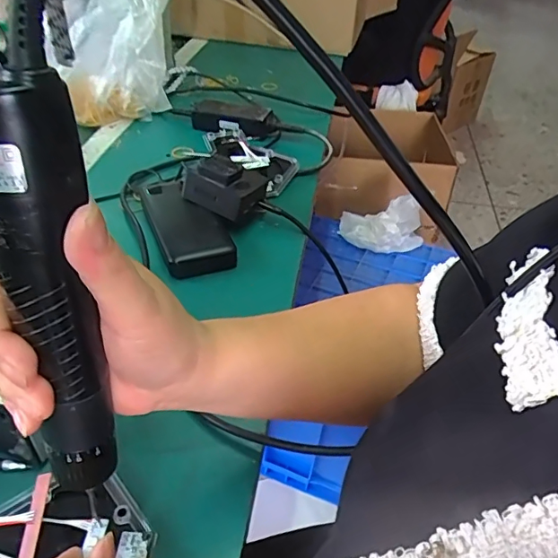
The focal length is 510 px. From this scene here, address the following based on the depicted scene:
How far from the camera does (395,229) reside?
46.86 inches

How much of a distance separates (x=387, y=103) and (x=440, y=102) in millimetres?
362

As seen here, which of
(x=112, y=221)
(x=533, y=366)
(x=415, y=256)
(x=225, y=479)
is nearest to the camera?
(x=533, y=366)

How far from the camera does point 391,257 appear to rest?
1248 millimetres

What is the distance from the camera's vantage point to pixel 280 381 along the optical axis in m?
0.297

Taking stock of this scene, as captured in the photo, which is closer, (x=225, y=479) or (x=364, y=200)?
(x=225, y=479)

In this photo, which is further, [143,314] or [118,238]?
[118,238]

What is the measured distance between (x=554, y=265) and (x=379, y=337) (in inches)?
5.14

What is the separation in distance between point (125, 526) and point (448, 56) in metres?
2.182

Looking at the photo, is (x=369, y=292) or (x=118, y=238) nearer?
(x=369, y=292)

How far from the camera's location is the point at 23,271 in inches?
7.75

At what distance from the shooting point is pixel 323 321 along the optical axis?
319 millimetres

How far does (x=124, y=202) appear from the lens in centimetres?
63.1

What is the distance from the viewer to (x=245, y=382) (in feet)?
0.928

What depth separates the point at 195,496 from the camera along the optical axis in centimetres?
35.8

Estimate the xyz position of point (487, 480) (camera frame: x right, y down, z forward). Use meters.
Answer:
(0.075, 0.073, 0.180)

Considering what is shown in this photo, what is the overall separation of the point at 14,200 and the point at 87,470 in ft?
0.474

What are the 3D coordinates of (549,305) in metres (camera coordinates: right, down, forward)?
(0.110, 0.011, 0.207)

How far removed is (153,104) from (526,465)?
0.810m

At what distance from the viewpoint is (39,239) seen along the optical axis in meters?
0.190

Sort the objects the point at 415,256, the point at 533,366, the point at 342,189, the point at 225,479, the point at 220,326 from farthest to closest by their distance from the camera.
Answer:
1. the point at 342,189
2. the point at 415,256
3. the point at 225,479
4. the point at 220,326
5. the point at 533,366

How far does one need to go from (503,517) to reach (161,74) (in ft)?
2.810

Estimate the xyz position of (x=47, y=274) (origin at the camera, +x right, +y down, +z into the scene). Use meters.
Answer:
(-0.090, -0.001, 0.199)
